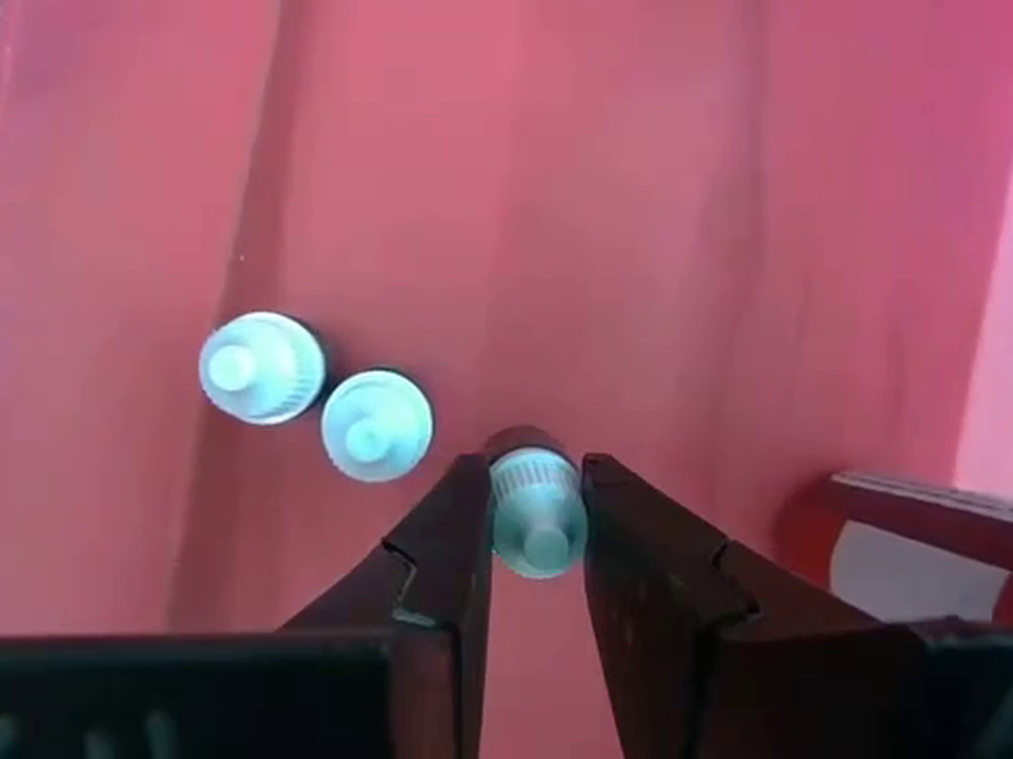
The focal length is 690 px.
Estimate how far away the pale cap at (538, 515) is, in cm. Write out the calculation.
Real size ≈ 1.9 cm
Edges: (536, 447), (540, 578)
Apparent size = √((540 - 536)² + (578 - 447)²) = 131 px
Depth = focal length × real size / apparent size = 690 × 1.9 / 131 = 10.0 cm
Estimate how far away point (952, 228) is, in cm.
15.4
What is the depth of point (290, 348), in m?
0.101
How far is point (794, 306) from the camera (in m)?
0.151
